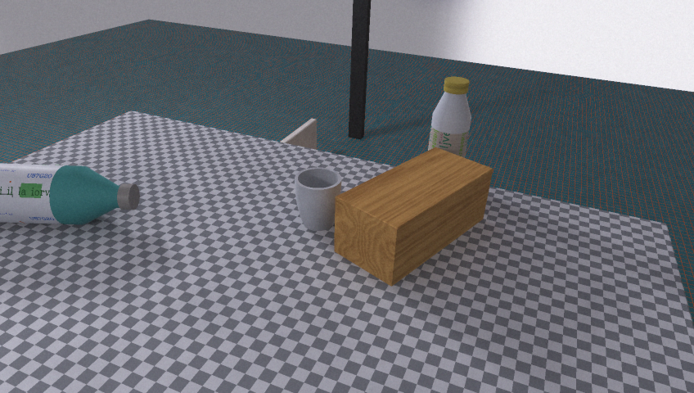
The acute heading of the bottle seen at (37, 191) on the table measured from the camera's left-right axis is 1 degree.
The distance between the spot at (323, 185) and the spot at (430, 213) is 150 mm.
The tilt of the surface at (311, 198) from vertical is 2 degrees.
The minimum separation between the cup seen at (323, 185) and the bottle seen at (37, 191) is 185 mm.
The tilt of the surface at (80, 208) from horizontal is 90 degrees.
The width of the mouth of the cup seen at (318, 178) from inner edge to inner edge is 47 mm.
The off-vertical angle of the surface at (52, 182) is 53 degrees.
